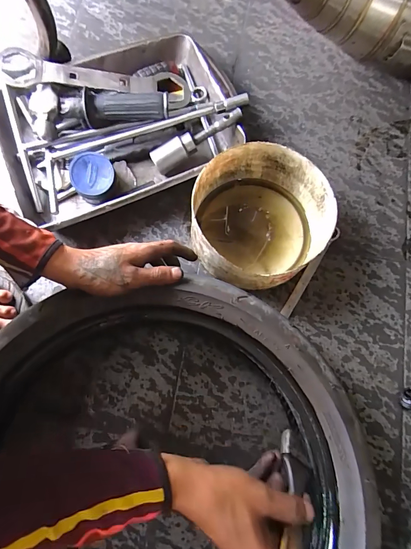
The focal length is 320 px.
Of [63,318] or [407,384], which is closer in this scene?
[63,318]

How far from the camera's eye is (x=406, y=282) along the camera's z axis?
0.47 m

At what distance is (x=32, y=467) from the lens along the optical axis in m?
0.23

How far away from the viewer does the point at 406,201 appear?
506 millimetres

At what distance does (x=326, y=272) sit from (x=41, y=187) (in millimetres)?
439

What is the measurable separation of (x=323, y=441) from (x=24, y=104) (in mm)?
607

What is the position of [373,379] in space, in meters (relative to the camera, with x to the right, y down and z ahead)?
(0.224, 0.142, 0.430)

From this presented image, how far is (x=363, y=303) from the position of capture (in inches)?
18.00

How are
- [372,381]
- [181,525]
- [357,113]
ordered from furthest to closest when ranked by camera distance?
1. [357,113]
2. [372,381]
3. [181,525]

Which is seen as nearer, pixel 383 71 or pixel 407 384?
pixel 407 384

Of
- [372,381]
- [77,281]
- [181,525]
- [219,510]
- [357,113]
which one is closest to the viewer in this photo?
[219,510]

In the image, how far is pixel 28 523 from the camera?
0.21 meters

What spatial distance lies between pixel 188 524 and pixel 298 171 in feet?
1.54

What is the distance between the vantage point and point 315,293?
0.46 meters

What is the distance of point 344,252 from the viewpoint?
475 mm

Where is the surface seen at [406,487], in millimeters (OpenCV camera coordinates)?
(248, 265, 396)

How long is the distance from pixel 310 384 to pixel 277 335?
0.204 ft

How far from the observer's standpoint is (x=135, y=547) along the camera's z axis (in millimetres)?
358

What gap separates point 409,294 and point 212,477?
37.6 centimetres

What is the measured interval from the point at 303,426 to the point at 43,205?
45.9 cm

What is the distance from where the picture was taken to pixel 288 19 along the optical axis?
59.3cm

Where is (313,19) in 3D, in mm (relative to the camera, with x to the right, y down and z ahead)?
(153, -364, 477)

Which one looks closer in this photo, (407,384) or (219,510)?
(219,510)
